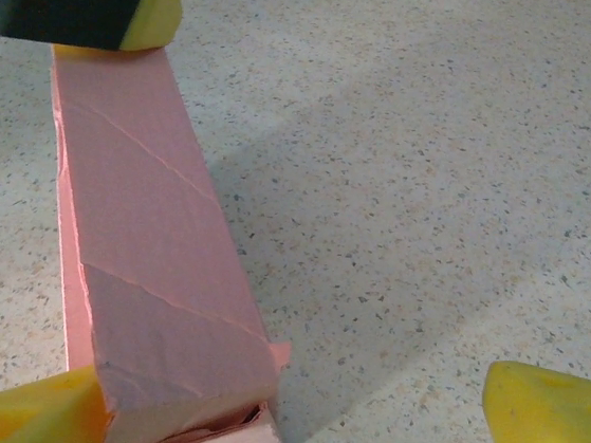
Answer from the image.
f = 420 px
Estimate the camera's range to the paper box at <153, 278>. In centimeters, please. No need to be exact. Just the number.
9
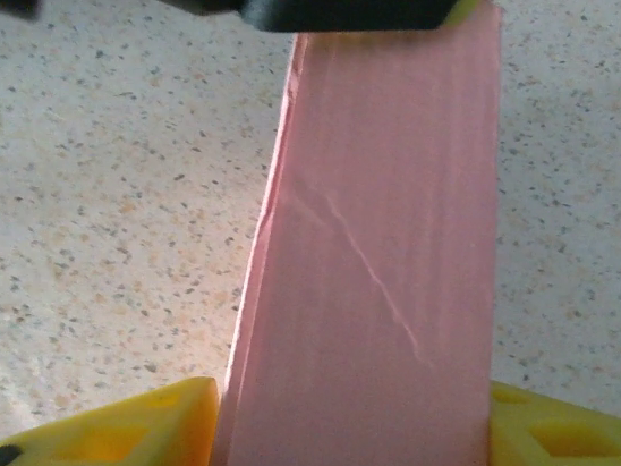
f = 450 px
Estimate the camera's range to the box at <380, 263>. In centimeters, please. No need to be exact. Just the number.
8
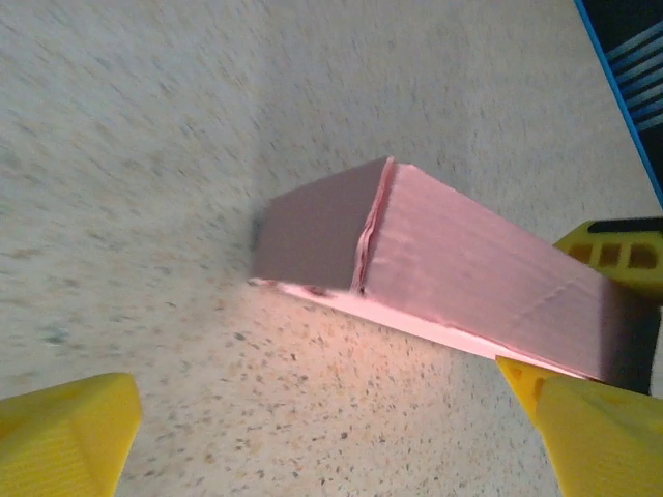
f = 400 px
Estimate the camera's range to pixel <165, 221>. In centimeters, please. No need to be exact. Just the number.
18
